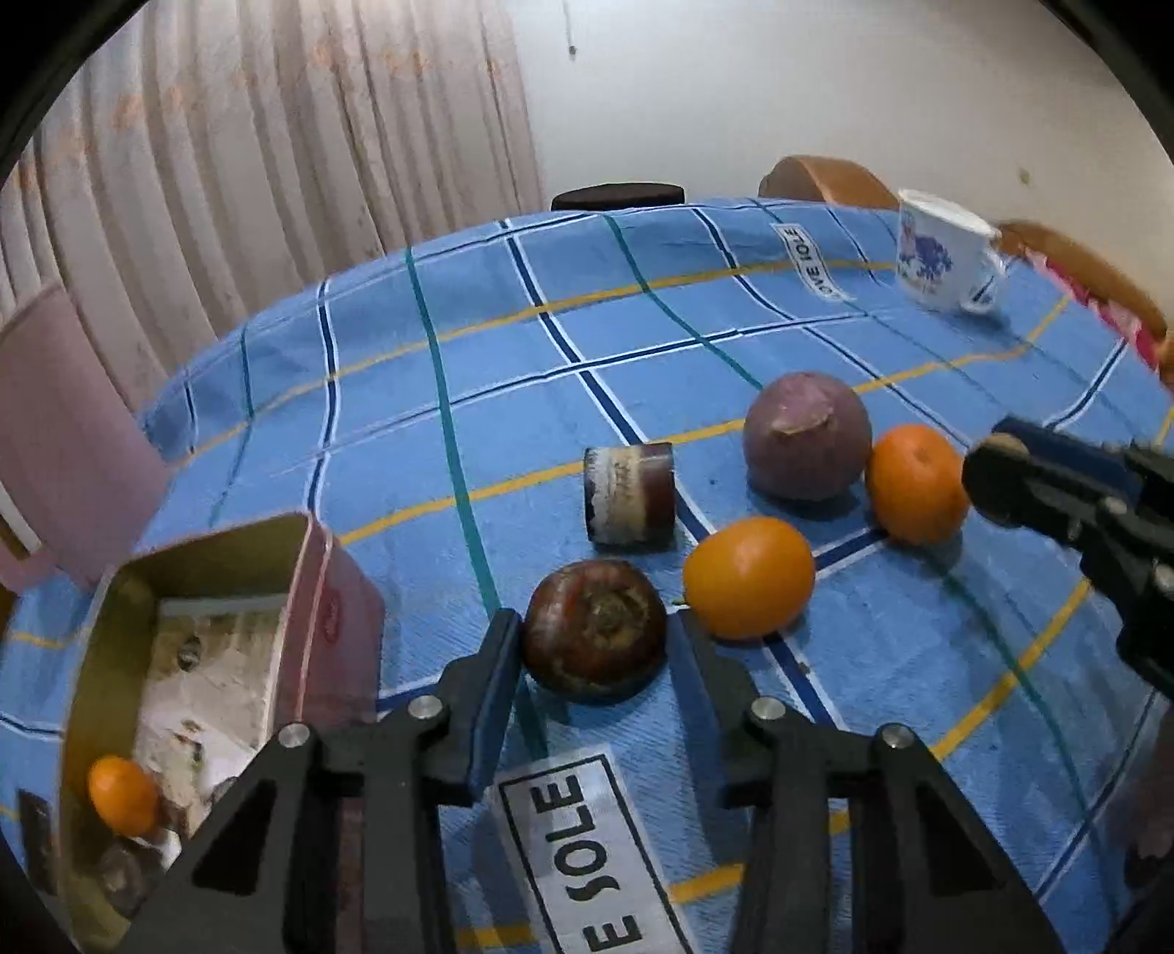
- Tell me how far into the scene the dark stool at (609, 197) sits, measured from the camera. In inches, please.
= 64.7
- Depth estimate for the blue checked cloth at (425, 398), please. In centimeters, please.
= 24.2
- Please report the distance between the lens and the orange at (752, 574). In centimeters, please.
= 11.3
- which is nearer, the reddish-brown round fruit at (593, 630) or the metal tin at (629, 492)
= reddish-brown round fruit
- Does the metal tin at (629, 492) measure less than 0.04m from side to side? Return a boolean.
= True
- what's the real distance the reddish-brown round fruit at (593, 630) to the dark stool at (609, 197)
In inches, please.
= 81.3
